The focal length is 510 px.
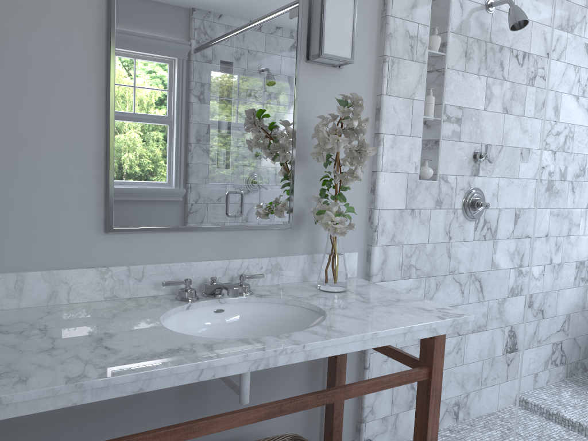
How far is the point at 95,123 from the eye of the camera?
5.24ft

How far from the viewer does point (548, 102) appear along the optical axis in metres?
4.98

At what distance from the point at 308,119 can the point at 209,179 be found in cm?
49

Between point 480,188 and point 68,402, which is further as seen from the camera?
point 480,188

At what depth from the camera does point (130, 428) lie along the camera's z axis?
5.79ft

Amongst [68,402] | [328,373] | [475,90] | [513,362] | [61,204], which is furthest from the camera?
[475,90]

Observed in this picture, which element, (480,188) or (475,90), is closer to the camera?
(480,188)

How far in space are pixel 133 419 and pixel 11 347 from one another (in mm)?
689

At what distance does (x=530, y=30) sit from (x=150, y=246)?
4953 mm

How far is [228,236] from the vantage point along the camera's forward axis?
1.88 m

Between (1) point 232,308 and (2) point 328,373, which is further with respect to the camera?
(2) point 328,373

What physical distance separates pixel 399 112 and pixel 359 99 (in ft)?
12.8

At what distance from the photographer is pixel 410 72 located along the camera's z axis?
17.9 feet

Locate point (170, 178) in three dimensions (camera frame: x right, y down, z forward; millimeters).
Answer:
(-417, -140, 1716)

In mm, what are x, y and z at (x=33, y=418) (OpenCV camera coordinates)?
(-816, 622, 1596)

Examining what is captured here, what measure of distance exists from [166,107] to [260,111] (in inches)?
13.9

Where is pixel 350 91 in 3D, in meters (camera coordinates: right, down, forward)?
(0.23, -0.53, 2.11)

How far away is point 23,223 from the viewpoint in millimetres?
1522

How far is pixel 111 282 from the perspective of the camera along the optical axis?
166cm

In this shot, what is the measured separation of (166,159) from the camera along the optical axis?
1.70 meters

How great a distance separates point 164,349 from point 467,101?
15.2 ft

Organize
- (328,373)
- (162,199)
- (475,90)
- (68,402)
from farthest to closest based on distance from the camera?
1. (475,90)
2. (328,373)
3. (162,199)
4. (68,402)

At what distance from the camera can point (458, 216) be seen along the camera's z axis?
15.4 ft
